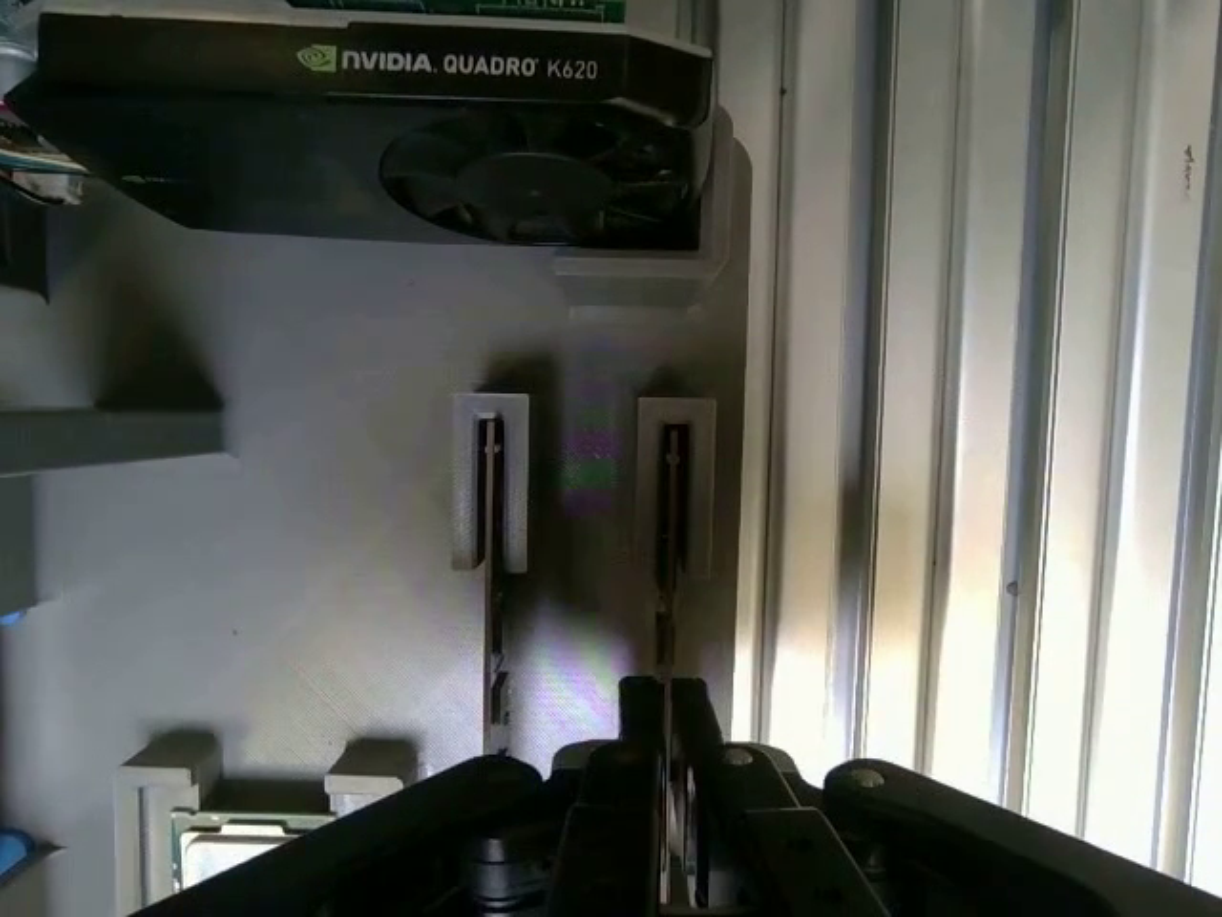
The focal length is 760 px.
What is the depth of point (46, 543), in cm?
17.1
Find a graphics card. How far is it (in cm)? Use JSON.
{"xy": [384, 115], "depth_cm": 9.5}
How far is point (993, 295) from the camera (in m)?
0.168
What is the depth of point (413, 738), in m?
0.174
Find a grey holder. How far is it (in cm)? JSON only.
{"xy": [464, 501], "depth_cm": 14.6}
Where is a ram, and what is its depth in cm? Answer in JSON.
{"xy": [673, 501], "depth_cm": 14.6}
